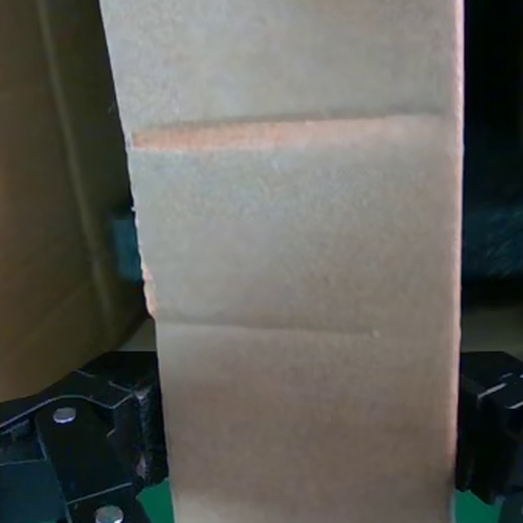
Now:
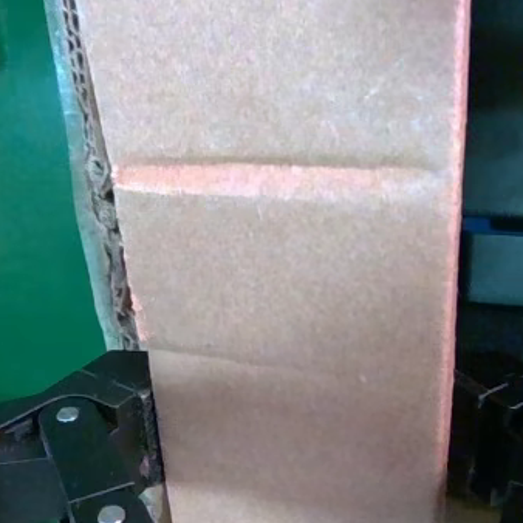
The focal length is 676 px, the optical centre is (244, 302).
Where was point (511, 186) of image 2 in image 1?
hidden
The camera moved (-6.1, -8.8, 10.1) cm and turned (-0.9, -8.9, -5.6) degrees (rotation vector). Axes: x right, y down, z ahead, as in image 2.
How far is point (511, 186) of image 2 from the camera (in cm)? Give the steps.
Same point in image 1: hidden, so can't triangulate
Estimated depth ~ 37.2 cm
